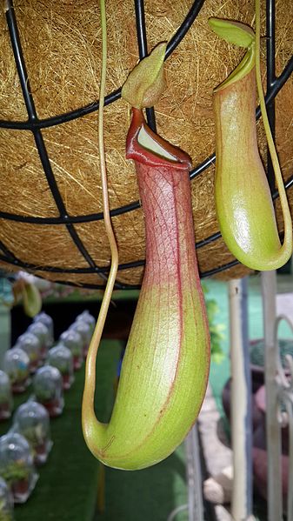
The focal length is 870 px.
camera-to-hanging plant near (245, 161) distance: 37.1 cm
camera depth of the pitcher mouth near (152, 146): 37.7 cm
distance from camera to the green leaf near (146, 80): 35.2 cm
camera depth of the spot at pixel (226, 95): 36.6 cm
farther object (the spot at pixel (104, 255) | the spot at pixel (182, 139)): the spot at pixel (104, 255)
